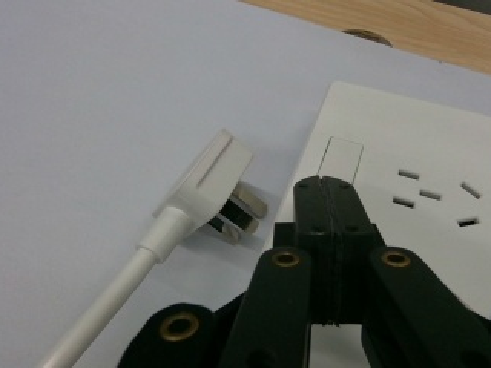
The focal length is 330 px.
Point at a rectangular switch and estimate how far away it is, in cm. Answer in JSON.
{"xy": [344, 158], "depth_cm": 13.1}
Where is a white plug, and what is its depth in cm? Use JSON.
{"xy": [207, 183], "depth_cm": 11.3}
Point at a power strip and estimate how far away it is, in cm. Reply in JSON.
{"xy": [421, 128], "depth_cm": 14.0}
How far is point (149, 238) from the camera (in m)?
0.11
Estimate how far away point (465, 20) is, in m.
0.25
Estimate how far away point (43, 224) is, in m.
0.14
